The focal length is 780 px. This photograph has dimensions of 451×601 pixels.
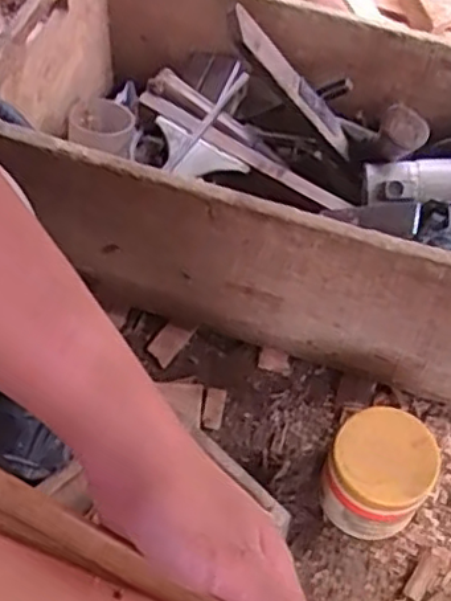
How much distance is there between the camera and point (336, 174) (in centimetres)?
94.5

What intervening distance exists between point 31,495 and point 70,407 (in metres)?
0.070

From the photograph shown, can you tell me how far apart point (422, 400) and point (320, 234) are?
9.79 inches

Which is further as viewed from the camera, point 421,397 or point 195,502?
point 421,397

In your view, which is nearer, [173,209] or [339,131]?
[173,209]

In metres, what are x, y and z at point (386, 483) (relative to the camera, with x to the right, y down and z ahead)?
(0.145, 0.165, 0.684)

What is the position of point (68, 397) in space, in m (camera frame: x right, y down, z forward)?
(-0.075, 0.047, 0.374)

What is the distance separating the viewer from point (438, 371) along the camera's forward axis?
79.8cm

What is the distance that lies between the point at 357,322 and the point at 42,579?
48.1cm

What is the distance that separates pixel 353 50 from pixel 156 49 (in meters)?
0.256

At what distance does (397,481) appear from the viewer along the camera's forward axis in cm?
68.4

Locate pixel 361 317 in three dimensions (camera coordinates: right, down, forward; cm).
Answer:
(13.8, 1.8, 78.7)

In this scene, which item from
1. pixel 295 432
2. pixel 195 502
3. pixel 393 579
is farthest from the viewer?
pixel 295 432

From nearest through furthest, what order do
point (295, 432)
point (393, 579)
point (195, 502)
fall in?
1. point (195, 502)
2. point (393, 579)
3. point (295, 432)

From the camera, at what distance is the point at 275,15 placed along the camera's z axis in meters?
0.978

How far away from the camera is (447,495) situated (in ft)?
2.564

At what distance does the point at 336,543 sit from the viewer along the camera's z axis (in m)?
0.746

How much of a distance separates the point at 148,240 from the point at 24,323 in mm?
445

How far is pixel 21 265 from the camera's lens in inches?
14.96

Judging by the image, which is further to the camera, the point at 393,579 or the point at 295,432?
the point at 295,432

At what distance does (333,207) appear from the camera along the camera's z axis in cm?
85.4

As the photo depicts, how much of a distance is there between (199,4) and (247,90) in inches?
4.96

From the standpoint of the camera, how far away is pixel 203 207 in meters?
0.752
